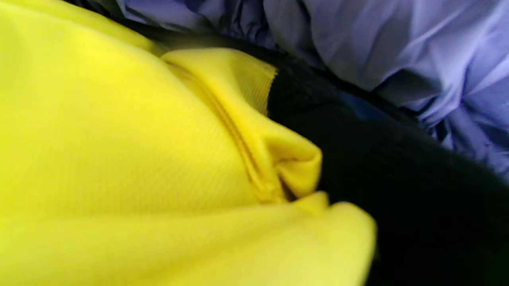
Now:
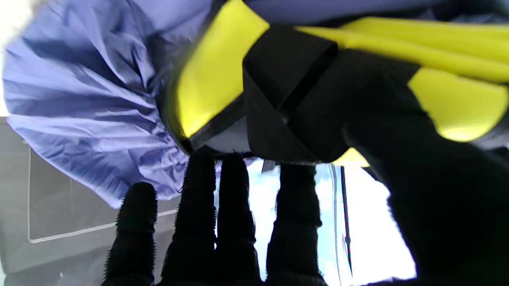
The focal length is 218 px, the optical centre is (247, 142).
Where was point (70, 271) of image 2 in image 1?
out of view
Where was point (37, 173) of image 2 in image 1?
out of view
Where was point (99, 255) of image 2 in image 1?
out of view
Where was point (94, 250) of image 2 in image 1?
out of view
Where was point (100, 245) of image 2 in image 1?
out of view
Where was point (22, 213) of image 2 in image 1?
out of view
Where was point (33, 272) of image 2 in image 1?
out of view
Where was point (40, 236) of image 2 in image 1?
out of view
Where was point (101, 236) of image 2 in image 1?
out of view
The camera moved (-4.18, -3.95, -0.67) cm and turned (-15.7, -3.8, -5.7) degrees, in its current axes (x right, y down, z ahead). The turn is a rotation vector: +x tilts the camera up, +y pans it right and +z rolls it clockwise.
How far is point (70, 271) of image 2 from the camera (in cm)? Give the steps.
Match in image 1: out of view, so can't triangulate
Depth by eye ≈ 40.2 cm
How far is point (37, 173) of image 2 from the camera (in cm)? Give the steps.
Match in image 1: out of view, so can't triangulate
Depth by eye ≈ 39.3 cm
